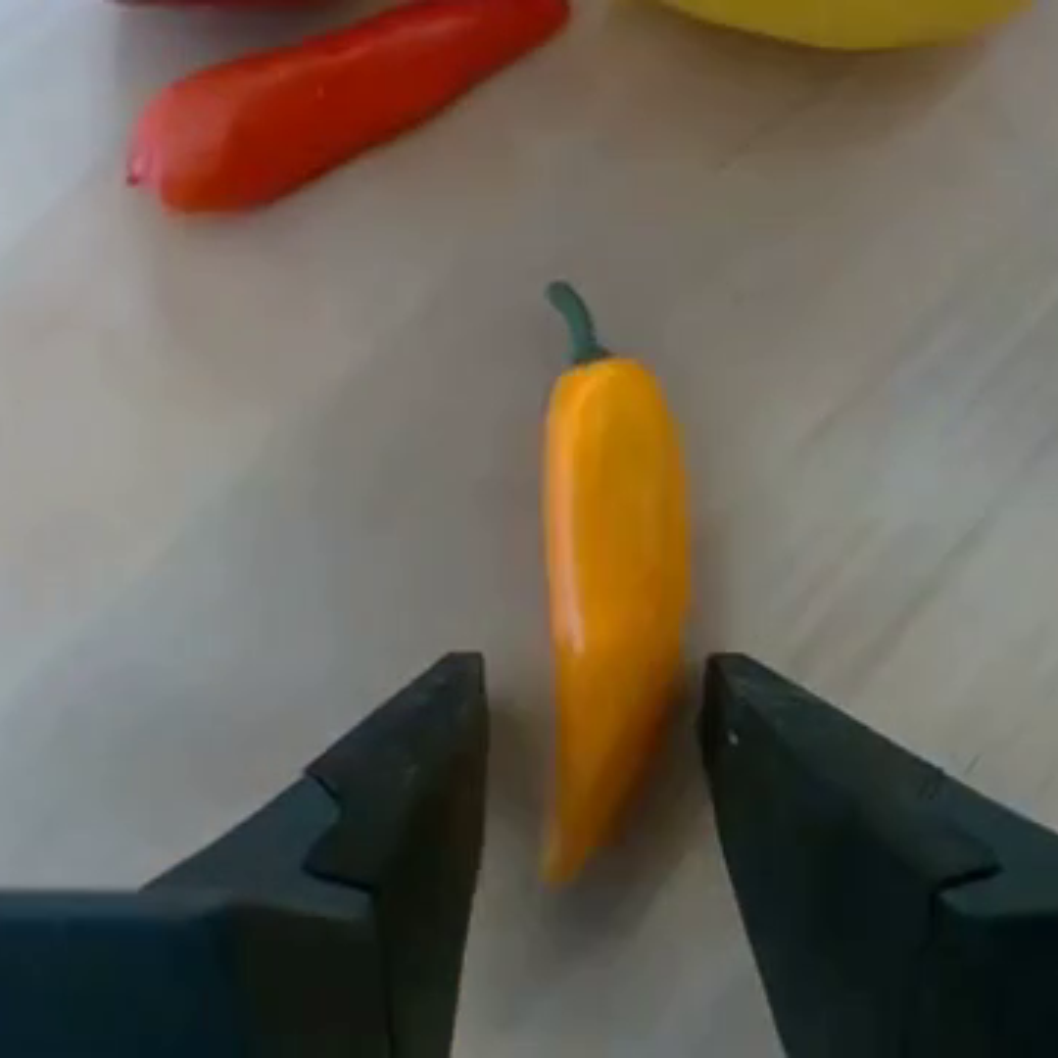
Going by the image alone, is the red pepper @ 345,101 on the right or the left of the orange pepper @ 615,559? left
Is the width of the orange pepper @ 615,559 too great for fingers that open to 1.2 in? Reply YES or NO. NO
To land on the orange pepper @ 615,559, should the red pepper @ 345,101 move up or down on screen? down
